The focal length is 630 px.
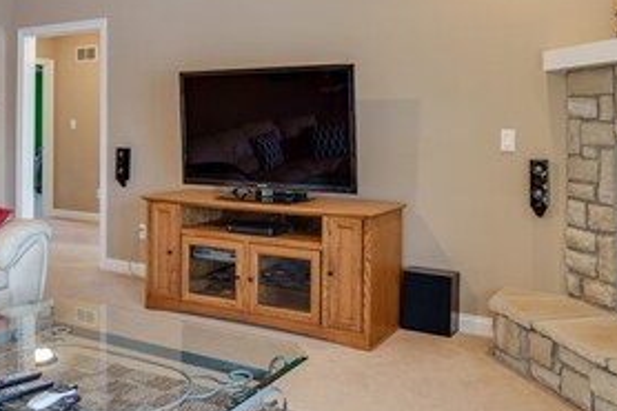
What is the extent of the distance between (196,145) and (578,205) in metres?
2.36

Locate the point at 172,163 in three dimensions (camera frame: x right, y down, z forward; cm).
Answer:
(-104, -34, 477)

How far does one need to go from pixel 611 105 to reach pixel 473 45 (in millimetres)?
846

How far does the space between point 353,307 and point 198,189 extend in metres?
1.58

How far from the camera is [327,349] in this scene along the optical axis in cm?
356

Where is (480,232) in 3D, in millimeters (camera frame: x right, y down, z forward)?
(1010, 135, 3809)

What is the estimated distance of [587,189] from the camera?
3419mm

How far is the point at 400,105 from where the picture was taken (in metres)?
3.91

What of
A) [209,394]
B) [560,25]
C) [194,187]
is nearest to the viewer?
[209,394]

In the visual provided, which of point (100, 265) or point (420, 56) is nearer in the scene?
point (420, 56)

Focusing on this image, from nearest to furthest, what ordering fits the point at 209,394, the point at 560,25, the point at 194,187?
1. the point at 209,394
2. the point at 560,25
3. the point at 194,187

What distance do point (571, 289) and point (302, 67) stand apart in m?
1.93

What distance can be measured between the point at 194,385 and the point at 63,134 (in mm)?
6429

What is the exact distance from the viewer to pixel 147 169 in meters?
4.89

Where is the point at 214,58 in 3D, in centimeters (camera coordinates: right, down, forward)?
(-69, -107, 445)

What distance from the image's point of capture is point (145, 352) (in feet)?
8.14

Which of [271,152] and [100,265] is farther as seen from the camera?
[100,265]

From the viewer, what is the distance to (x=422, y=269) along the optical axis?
12.6ft

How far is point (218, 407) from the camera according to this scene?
1.98 metres

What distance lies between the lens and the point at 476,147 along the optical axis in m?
3.76

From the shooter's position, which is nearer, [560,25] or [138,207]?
[560,25]

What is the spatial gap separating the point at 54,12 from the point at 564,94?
13.3ft

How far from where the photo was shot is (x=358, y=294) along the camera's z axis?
11.6 ft
